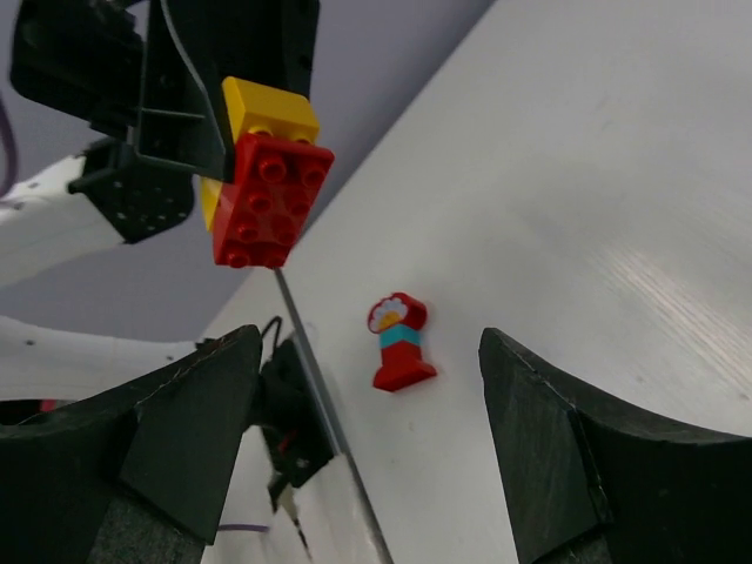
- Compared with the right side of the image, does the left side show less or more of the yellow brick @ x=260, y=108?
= more
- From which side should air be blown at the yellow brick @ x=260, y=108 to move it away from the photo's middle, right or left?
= right
